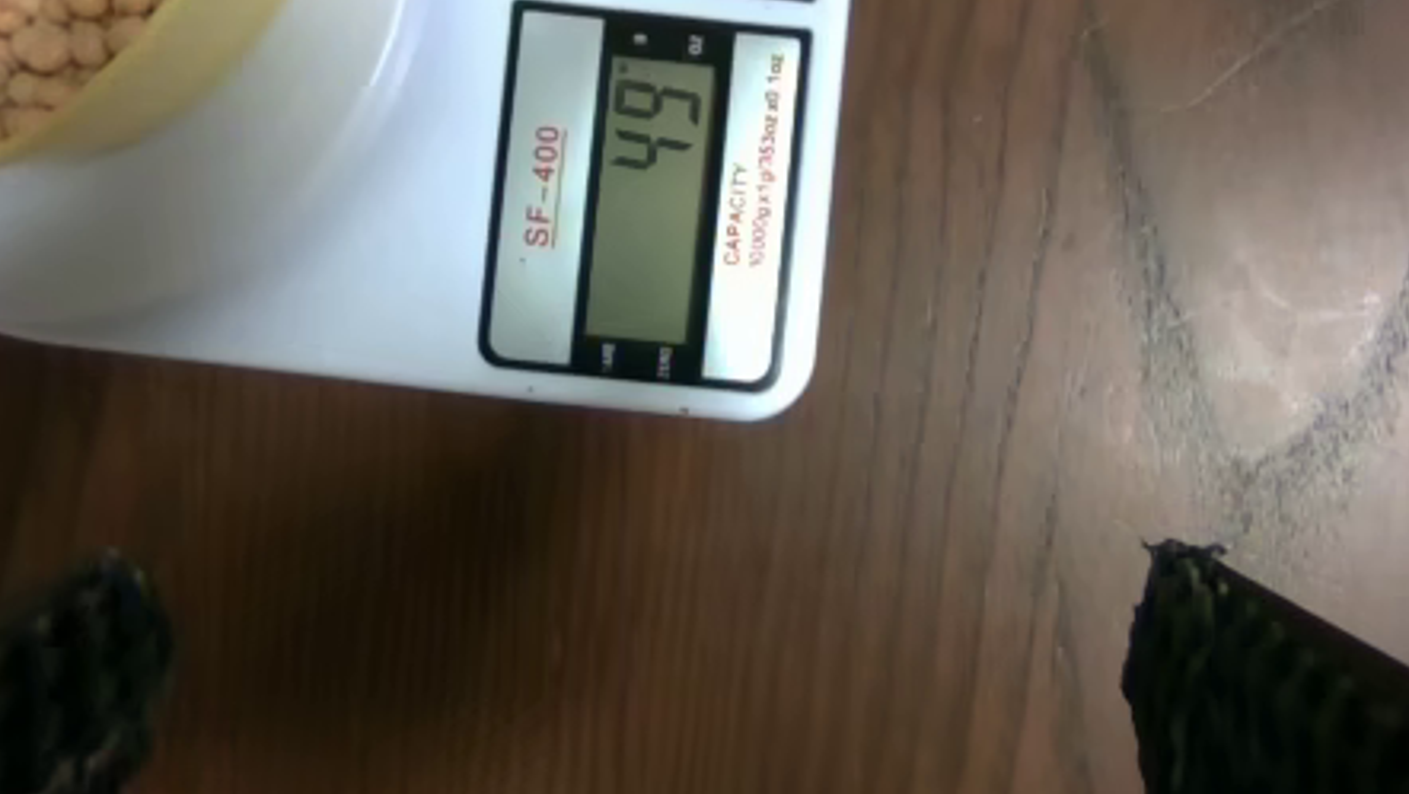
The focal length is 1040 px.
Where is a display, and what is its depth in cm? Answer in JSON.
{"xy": [661, 90], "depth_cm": 19.7}
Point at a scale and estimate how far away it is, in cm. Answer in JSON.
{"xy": [482, 202], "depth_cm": 19.5}
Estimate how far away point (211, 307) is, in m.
0.197
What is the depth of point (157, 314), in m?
0.198
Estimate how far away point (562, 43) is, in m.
0.196
